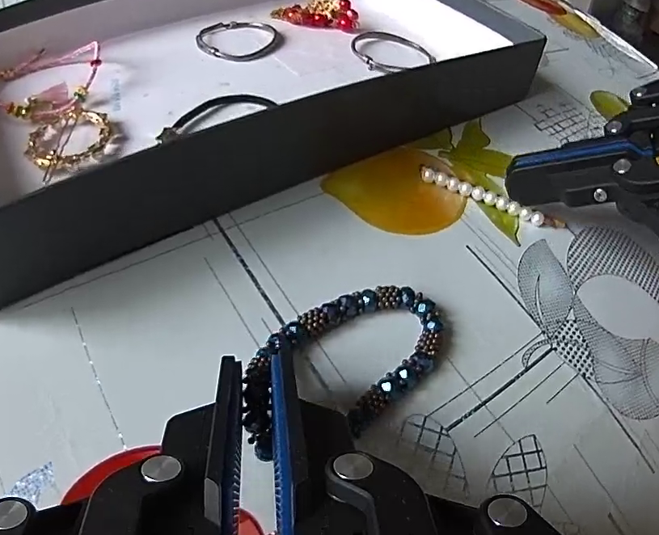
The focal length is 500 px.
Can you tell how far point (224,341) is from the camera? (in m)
0.145 m

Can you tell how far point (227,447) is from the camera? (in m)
0.087 m

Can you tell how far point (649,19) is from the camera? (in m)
2.803 m

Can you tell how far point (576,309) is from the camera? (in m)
0.172 m

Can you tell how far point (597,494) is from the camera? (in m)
0.127 m

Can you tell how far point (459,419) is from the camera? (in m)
0.140 m

